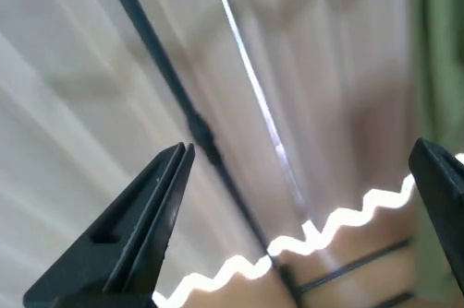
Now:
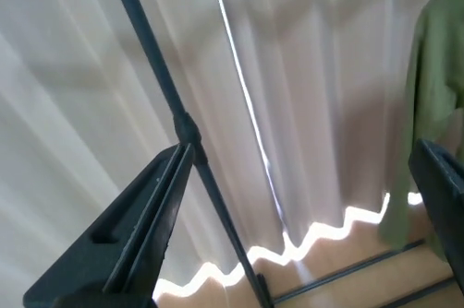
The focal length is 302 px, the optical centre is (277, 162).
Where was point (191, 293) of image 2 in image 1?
[220, 287]
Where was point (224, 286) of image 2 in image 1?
[252, 278]
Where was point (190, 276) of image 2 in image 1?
[216, 270]
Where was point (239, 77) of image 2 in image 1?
[248, 72]
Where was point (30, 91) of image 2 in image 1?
[51, 105]
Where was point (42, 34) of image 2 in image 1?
[56, 49]
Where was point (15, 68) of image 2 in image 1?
[34, 85]
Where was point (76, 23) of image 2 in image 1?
[86, 35]
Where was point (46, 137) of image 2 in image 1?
[69, 148]
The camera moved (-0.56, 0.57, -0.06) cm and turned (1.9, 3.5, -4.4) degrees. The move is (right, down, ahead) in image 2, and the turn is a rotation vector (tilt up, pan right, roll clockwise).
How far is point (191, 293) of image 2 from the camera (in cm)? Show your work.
In image 1: (220, 287)
Lens distortion: small
Without the rotation = (220, 287) rotated by (-1.9, -3.5, 4.4) degrees = (190, 295)
Parallax in y = 295 − 293 = 2 px, too small to triangulate
Depth by eye ≈ 106.9 cm
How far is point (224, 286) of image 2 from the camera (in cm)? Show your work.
In image 1: (252, 278)
Lens distortion: small
Without the rotation = (252, 278) rotated by (-1.9, -3.5, 4.4) degrees = (223, 288)
Parallax in y = 288 − 286 = 2 px, too small to triangulate
Depth by eye ≈ 107.8 cm
